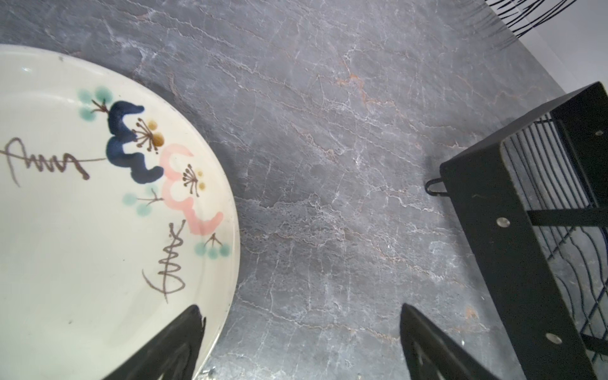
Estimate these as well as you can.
the dish rack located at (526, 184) left/right from fingers - right 30.3 centimetres
TCP to the dish rack along tool axis - 19.7 centimetres
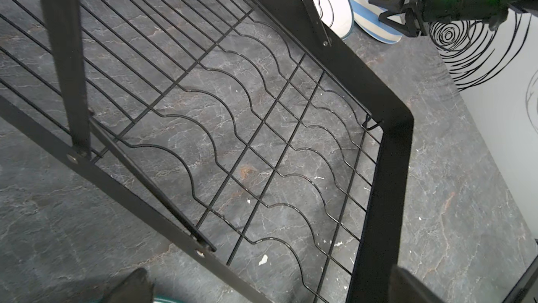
the dish rack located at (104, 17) left/right from fingers - left 16.3 centimetres
TCP to the dish rack along tool axis - 20.9 centimetres
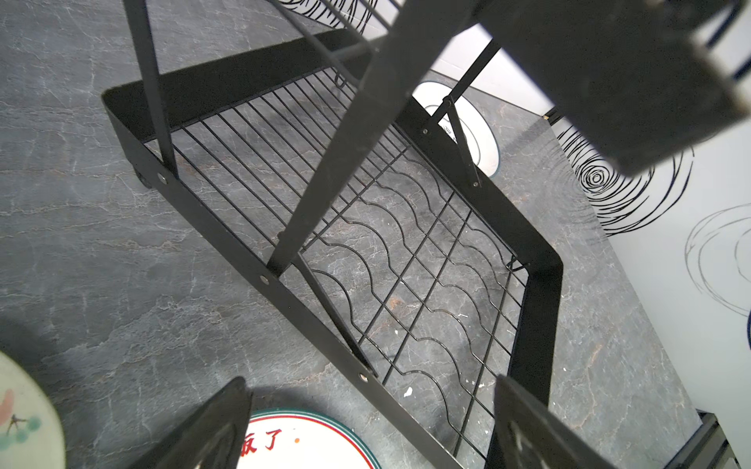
the dish rack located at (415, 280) left/right from fingers - right 5.0 centimetres
TCP to the dish rack along tool axis - 19.0 centimetres
